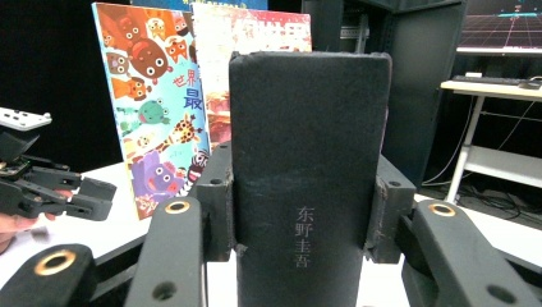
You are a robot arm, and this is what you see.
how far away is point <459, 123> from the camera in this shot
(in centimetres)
It's about 162.0 centimetres away.

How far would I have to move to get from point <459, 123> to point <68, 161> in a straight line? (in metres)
Approximately 1.994 metres.

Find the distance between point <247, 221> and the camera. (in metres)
0.084 metres or so.

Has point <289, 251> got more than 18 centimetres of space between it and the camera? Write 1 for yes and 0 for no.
0

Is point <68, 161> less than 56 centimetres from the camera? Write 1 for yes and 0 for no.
0

